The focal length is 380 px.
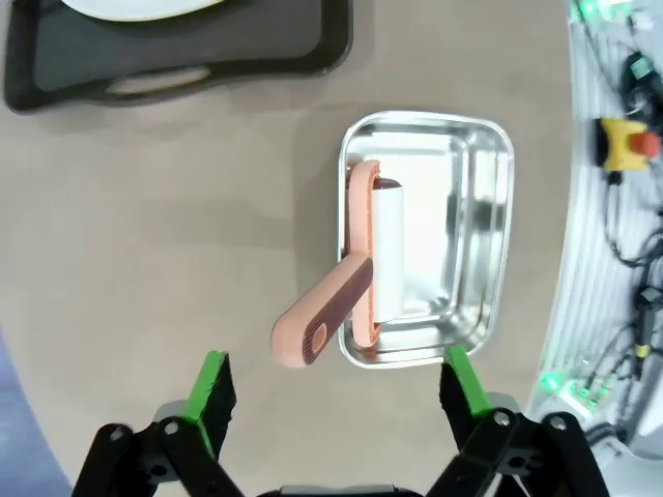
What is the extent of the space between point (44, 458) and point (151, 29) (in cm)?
198.7

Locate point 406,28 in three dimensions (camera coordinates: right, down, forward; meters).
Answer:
(0.061, -0.182, 0.262)

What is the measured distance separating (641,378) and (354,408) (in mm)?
812

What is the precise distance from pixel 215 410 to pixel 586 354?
72.2cm

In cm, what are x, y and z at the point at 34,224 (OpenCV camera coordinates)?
(-26.4, -2.7, 26.1)

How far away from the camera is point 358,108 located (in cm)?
27.6

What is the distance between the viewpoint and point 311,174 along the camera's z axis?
287 millimetres

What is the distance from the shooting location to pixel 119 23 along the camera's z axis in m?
0.227

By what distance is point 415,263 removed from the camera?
1.047 ft

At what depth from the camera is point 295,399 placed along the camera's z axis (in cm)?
34.2

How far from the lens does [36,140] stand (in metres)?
0.243

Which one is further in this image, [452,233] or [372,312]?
[452,233]

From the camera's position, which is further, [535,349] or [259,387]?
[535,349]

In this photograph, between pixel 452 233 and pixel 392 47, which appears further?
pixel 452 233

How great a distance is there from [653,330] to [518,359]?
18.74 inches

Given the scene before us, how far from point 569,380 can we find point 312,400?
1.712 feet

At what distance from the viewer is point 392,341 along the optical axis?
11.96 inches

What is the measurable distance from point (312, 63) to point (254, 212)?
0.122m

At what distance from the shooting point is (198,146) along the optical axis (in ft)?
0.881

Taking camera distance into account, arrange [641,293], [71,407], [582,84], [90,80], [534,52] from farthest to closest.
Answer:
1. [641,293]
2. [582,84]
3. [71,407]
4. [534,52]
5. [90,80]

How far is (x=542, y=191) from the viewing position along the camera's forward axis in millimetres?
317

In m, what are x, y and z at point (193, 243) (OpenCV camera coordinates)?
(-0.110, -0.008, 0.289)

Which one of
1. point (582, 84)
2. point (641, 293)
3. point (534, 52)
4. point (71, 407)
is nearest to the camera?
point (534, 52)
